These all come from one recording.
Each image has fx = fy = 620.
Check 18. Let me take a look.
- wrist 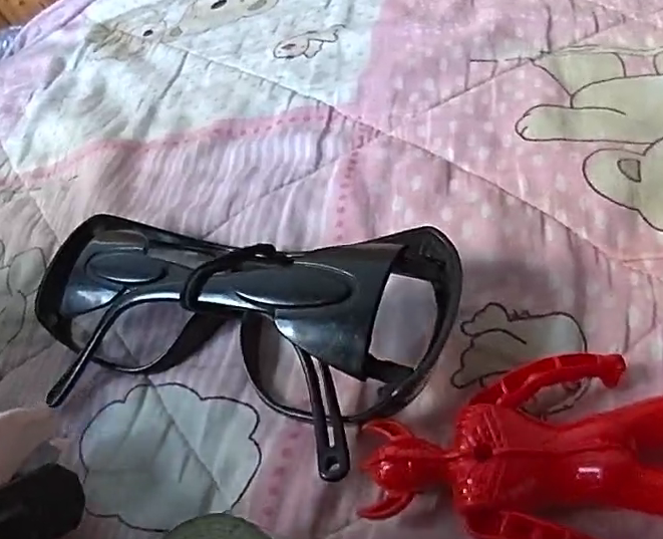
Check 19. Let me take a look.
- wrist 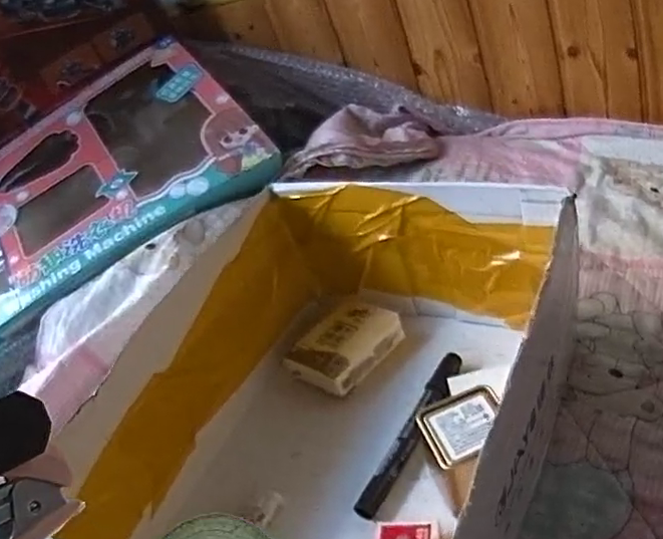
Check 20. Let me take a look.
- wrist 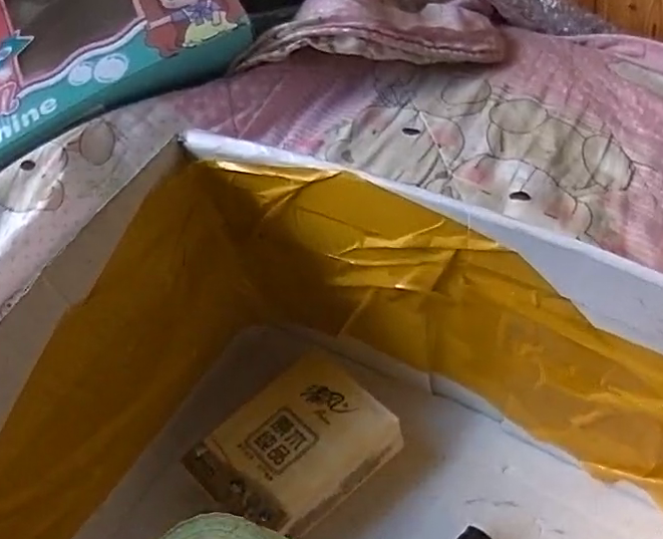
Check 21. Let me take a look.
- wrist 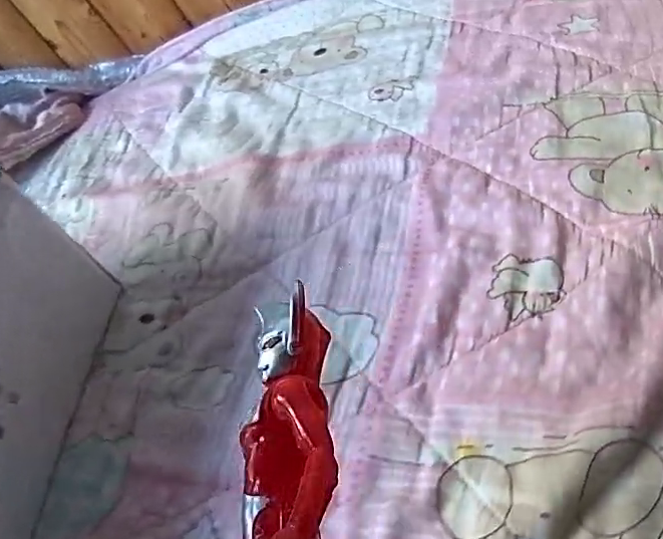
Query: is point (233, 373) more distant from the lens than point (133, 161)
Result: no
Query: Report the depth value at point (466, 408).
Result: 235 mm
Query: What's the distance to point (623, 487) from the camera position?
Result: 188 mm
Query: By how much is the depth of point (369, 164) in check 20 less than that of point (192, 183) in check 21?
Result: 67 mm
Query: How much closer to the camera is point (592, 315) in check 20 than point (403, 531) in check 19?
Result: 146 mm
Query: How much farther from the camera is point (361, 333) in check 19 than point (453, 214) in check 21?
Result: 140 mm
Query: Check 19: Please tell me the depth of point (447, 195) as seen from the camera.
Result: 407 mm
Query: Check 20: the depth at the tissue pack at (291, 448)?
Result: 232 mm
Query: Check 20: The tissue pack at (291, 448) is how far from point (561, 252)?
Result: 129 mm
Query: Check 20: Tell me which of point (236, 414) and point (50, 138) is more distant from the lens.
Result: point (50, 138)
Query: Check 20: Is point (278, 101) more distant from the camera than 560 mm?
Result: no
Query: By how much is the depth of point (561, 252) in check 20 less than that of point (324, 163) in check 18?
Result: 58 mm
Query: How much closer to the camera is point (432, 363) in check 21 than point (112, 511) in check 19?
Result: 81 mm
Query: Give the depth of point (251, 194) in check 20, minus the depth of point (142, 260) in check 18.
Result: 30 mm
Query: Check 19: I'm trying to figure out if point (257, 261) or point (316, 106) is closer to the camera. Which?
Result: point (257, 261)
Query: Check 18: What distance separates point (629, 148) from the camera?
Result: 180 mm
